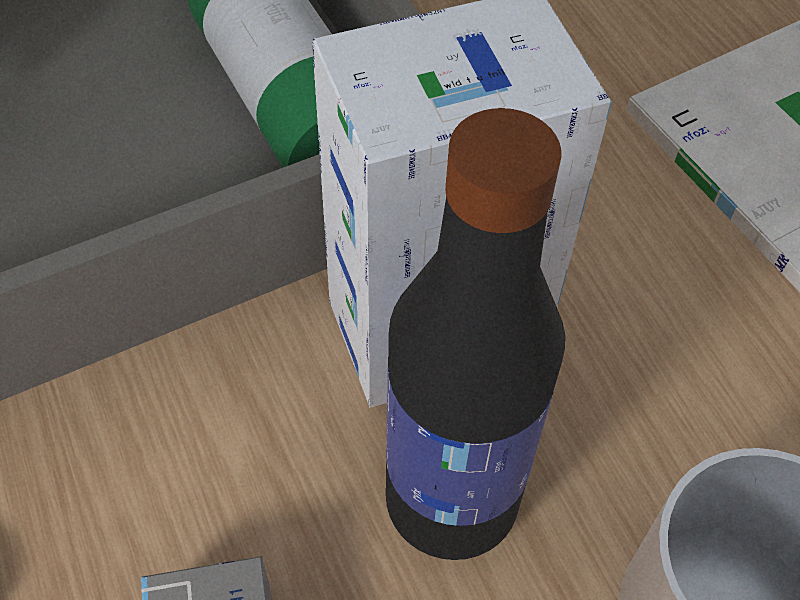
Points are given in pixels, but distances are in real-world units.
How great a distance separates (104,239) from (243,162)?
0.446 ft

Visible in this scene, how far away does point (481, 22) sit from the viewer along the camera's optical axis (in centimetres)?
38.8

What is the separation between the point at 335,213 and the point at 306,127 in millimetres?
94

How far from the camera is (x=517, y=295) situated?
12.33 inches

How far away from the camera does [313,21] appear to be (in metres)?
0.557

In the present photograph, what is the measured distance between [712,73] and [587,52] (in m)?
0.074

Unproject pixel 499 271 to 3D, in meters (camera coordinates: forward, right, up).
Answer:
(0.300, 0.028, 0.008)

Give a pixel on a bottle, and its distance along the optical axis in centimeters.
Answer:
[475, 344], 32.4 centimeters

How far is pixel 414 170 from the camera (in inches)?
14.22

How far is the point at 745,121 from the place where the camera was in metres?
0.587

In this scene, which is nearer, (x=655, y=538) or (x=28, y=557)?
(x=655, y=538)

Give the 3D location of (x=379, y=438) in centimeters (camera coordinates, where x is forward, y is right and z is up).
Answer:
(48.7, -0.9, -6.4)

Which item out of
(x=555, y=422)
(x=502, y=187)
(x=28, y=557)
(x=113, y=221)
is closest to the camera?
(x=502, y=187)

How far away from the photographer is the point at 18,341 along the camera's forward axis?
0.467 meters

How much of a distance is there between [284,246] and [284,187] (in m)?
0.043

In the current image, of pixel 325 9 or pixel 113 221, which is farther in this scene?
pixel 325 9

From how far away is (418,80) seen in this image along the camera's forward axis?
37.1 cm

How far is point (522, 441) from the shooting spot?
0.371 m
